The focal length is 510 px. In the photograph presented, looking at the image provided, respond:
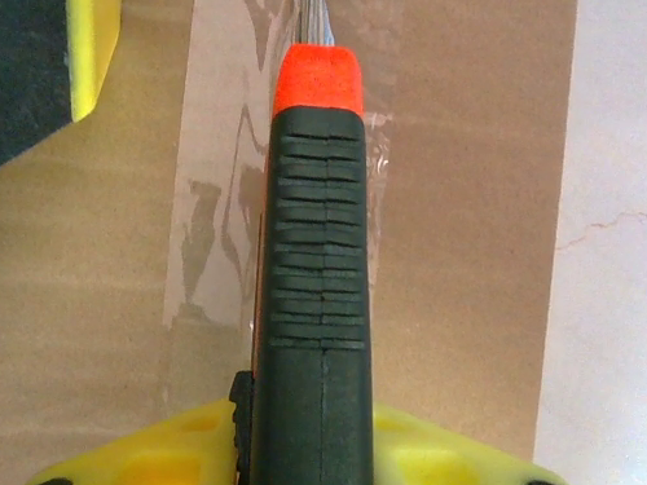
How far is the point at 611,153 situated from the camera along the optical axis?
11.91 inches

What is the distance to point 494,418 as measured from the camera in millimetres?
124

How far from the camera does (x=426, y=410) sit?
0.120m

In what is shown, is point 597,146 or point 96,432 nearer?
point 96,432

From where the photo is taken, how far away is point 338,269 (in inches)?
2.52

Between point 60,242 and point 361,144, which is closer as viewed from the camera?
point 361,144

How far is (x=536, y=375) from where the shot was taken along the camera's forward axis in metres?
0.126

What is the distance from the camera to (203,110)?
108mm

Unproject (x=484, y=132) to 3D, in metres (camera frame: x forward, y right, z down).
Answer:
(0.119, 0.037, -0.025)

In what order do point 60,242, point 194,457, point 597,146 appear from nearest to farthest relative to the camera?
point 194,457, point 60,242, point 597,146

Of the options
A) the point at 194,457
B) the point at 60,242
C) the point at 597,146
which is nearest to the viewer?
the point at 194,457

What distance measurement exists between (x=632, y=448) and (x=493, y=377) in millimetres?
256

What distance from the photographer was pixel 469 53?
118mm

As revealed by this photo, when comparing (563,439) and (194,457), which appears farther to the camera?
(563,439)

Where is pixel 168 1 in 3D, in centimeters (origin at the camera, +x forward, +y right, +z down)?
(10.6, -3.3, -5.1)

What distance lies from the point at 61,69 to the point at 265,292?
0.046 metres

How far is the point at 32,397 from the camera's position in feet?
0.348

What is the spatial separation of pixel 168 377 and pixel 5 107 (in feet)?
0.213

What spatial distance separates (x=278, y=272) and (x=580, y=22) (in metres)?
0.306

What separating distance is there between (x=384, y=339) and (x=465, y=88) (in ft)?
0.197

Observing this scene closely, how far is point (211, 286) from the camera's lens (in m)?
0.110

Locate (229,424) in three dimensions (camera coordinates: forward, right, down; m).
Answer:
(0.079, -0.015, 0.029)

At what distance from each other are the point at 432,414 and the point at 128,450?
74 millimetres
